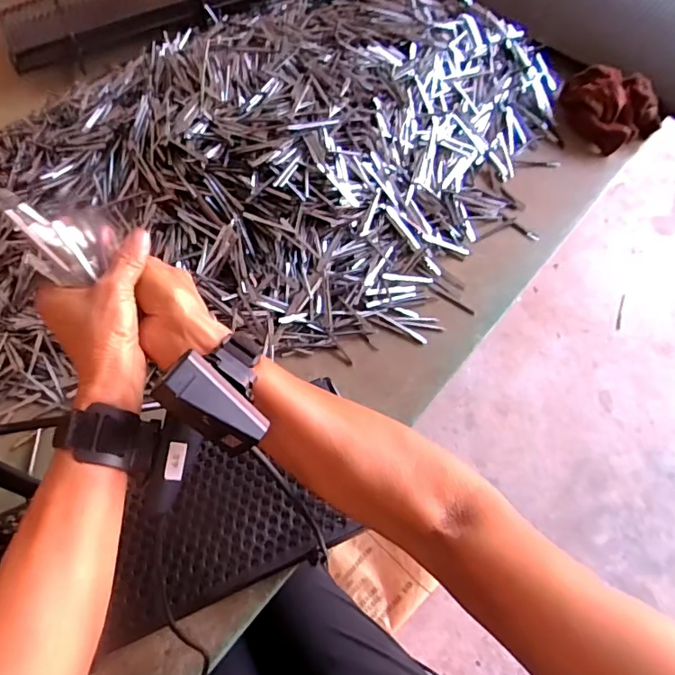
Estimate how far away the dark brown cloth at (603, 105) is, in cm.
72.3
